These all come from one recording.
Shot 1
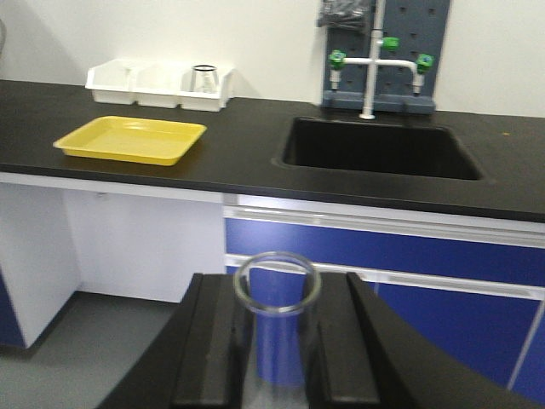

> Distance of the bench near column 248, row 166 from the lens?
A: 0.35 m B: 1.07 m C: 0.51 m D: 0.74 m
B: 1.07 m
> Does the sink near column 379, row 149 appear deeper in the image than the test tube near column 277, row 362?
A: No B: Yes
B: Yes
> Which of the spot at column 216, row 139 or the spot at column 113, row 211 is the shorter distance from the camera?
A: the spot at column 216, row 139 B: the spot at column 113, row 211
A: the spot at column 216, row 139
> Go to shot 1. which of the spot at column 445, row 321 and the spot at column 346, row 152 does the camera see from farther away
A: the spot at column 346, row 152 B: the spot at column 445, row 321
A: the spot at column 346, row 152
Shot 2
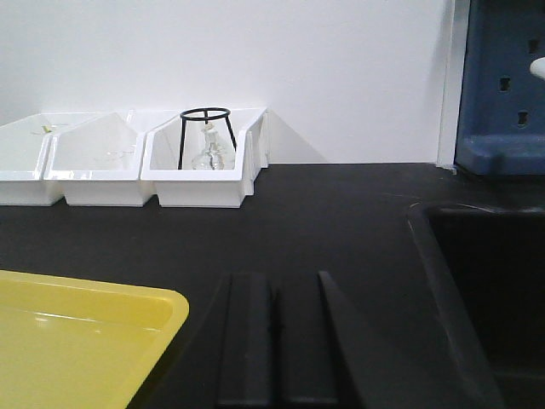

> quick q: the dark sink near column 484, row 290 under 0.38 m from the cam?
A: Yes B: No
B: No
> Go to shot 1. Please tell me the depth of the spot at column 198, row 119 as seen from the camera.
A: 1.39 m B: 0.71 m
A: 1.39 m
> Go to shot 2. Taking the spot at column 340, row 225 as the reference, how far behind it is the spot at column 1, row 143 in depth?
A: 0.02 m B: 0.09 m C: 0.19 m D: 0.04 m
C: 0.19 m
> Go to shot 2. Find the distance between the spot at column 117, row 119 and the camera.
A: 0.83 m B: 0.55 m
A: 0.83 m
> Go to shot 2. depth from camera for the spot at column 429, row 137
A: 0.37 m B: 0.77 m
B: 0.77 m
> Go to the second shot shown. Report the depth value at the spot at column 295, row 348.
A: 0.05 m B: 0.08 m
B: 0.08 m
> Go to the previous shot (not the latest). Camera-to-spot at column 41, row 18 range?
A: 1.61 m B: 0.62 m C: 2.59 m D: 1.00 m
A: 1.61 m
